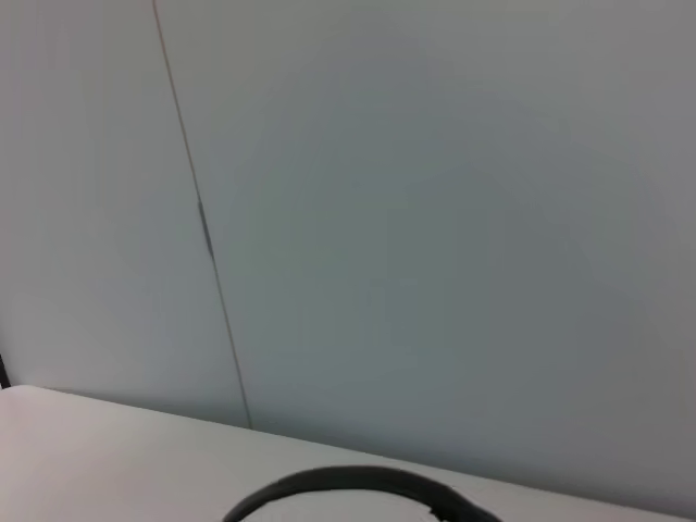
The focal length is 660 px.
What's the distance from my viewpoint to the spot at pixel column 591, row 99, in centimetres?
36.9
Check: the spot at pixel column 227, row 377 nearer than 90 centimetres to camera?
yes
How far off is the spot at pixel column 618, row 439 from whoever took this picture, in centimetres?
41.8
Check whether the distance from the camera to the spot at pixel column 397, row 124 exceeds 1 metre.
no
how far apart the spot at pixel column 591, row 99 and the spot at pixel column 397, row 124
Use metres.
0.124
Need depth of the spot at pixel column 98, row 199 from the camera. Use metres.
0.632
